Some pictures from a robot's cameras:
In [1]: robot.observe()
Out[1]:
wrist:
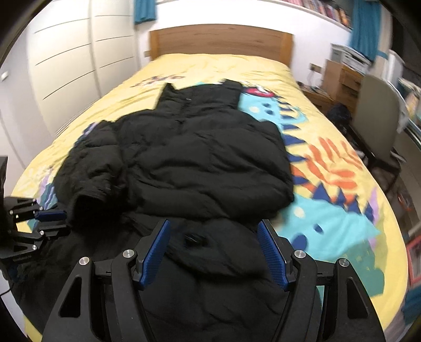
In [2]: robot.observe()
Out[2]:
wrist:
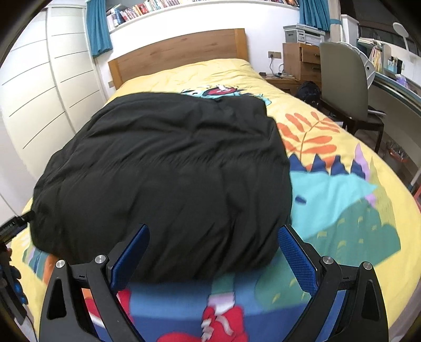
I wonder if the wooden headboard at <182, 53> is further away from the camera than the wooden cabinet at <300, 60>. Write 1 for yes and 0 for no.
1
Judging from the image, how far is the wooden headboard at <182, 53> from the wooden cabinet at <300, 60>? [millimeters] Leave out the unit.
1195
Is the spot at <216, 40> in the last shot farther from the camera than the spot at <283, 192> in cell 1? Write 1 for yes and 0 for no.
1
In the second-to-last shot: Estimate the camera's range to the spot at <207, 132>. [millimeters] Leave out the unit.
269
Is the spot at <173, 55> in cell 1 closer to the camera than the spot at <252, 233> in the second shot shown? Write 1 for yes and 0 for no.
0
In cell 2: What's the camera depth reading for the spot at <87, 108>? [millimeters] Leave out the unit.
1196
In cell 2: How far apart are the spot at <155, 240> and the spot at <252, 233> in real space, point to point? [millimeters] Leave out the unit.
98
